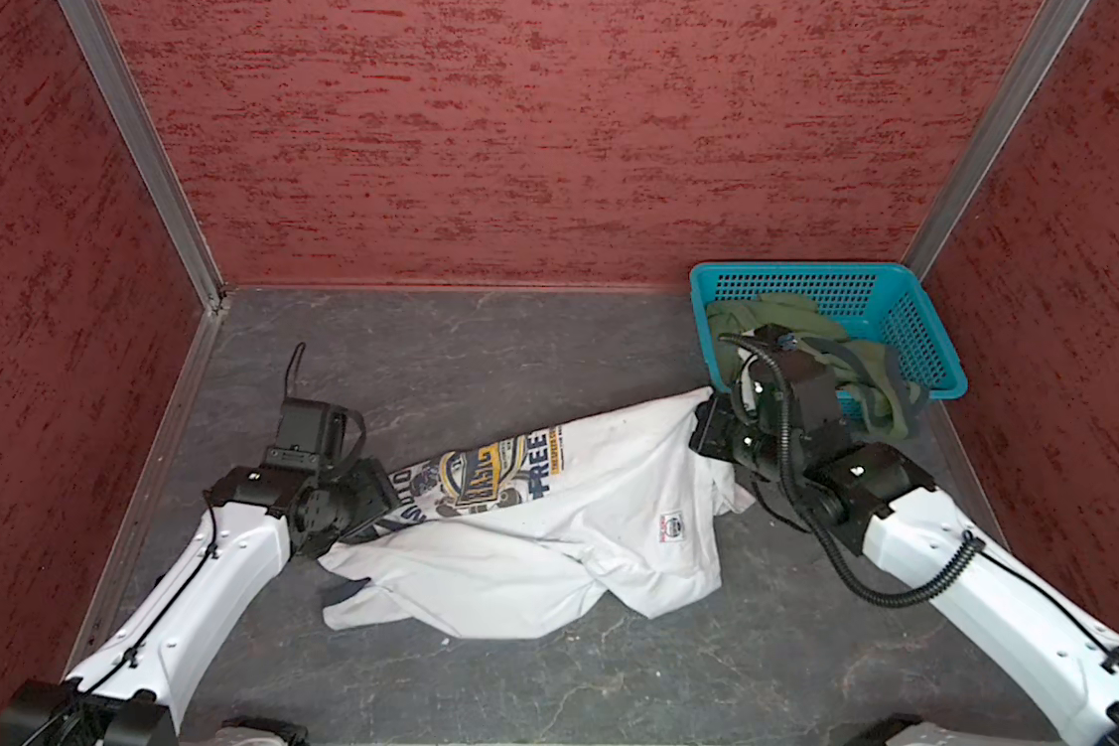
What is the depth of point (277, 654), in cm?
85.5
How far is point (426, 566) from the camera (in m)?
0.880
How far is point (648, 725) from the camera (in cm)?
80.6
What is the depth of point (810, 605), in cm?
90.1
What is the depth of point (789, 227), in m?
1.172
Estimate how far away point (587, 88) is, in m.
0.977
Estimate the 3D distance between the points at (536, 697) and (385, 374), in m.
0.526
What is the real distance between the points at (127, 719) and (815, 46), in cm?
100.7
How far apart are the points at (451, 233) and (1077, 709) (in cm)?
96.9
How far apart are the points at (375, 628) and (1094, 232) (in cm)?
98.4
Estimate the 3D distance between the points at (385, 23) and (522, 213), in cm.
35.1
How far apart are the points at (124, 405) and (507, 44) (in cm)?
72.5
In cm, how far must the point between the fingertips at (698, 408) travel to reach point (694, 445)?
10.9
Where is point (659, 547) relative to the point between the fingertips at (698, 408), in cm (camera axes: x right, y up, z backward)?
-4.2, -16.4, -1.4
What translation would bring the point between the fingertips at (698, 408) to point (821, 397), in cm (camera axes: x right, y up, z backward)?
4.8, 2.5, 22.7
